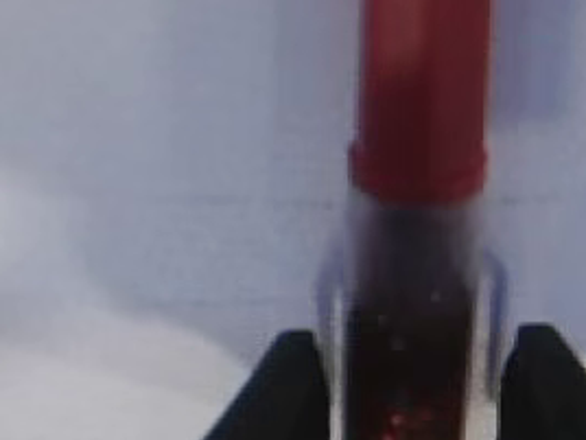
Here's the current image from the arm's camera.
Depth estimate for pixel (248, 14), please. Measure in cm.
10.9 cm
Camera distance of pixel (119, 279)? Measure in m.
0.128 m
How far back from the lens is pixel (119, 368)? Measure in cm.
13.4 cm
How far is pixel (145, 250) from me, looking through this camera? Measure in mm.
125 mm
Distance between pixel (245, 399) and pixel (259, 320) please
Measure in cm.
2.7 cm
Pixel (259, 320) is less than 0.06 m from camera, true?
nope
